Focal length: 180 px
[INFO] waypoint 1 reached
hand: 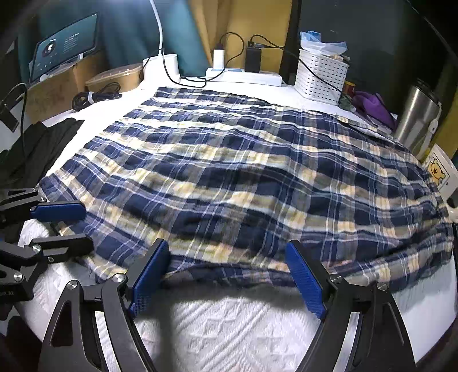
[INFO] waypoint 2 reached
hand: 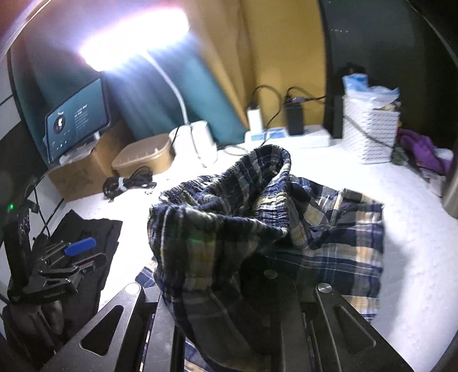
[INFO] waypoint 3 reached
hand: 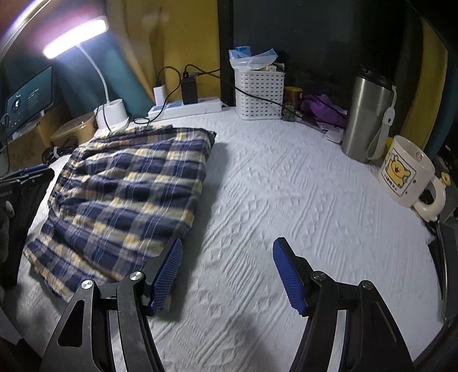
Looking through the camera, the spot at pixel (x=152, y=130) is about 249 mm away.
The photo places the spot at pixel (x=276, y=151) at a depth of 279 mm.
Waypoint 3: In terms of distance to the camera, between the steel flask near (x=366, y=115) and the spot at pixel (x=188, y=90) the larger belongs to the spot at pixel (x=188, y=90).
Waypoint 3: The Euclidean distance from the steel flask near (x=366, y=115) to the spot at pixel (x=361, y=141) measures 53 mm.
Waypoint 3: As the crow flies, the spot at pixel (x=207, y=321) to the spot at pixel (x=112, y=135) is 297 mm.
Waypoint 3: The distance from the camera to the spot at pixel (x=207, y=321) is 121 mm.
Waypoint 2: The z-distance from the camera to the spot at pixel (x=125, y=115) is 395 mm.
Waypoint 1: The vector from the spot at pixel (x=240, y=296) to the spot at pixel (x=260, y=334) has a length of 30 mm.
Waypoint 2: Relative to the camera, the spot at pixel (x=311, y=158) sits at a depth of 319 mm.
